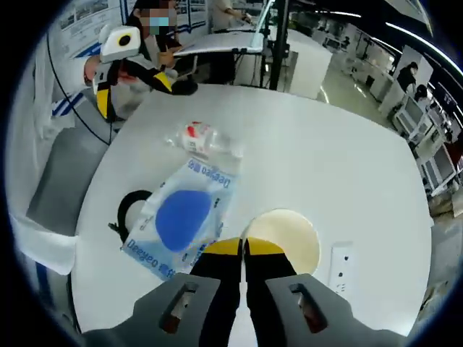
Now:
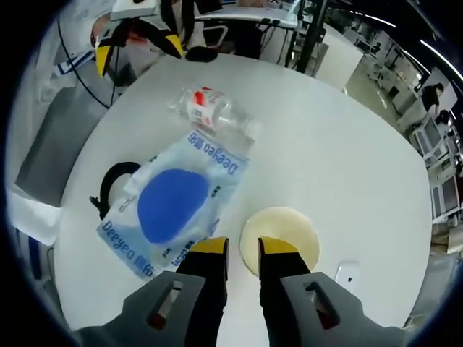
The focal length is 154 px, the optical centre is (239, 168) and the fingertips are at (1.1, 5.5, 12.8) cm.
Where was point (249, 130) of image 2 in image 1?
[236, 151]
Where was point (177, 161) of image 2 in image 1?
[182, 184]
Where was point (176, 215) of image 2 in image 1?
[188, 225]
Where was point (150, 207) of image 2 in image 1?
[166, 223]
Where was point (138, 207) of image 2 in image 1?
[156, 224]
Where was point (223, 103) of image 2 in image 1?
[211, 133]
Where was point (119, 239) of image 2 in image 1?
[143, 252]
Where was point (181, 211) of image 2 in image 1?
[191, 222]
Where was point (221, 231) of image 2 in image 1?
[227, 234]
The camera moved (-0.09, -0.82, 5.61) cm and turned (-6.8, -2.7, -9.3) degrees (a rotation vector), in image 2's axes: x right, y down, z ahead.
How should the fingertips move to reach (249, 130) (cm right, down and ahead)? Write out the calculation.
Same point in image 1: (236, 151)
Lens distortion: small
Corrected for the turn = (236, 151) rotated by (6.8, 2.7, 9.3) degrees = (248, 133)
Parallax in y = 133 - 130 = 3 px, too small to triangulate
Estimated depth ~ 20.8 cm
Right of the camera ~ 1.5 cm
Down from the camera ~ -5.3 cm
From the fingertips = (right, down, depth) - fingertips = (1.5, -5.3, 20.8) - (1.1, 5.5, 12.8) = (0.4, -10.8, 8.0) cm
If I closed now, would that point be between the fingertips? no
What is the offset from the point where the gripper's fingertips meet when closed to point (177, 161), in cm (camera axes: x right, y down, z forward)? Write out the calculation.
Same point in image 1: (182, 184)
Lens distortion: small
Corrected for the turn = (182, 184) rotated by (6.8, 2.7, 9.3) degrees = (190, 157)
Parallax in x = 190 - 177 = 13 px
Pixels from centre = 190 - 239 = -49 px
Depth = (focal length * move right - pixels from centre * move ahead) / parallax = (154 * (-0.09) - (-49) * 5.61) / 13 = (-13.86 - (-274.89)) / 13 = 261.03 / 13 = 20.1 cm
Right of the camera ~ -8.6 cm
Down from the camera ~ -1.0 cm
From the fingertips = (right, down, depth) - fingertips = (-8.6, -1.0, 20.1) - (1.1, 5.5, 12.8) = (-9.7, -6.5, 7.3) cm
If I closed now, would that point be between the fingertips? no
